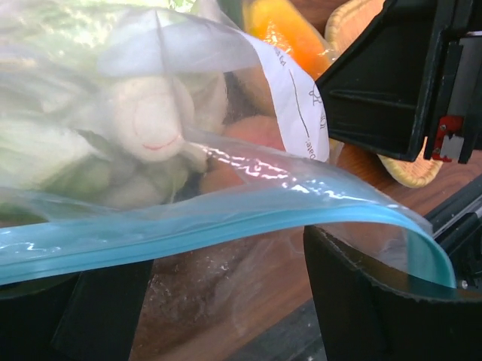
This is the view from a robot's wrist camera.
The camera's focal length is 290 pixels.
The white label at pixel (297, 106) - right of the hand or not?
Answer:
Yes
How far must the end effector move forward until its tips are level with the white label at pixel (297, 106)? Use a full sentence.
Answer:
Depth-wise, along the approach, the white label at pixel (297, 106) lies in front of the fingers by 3.7 cm.
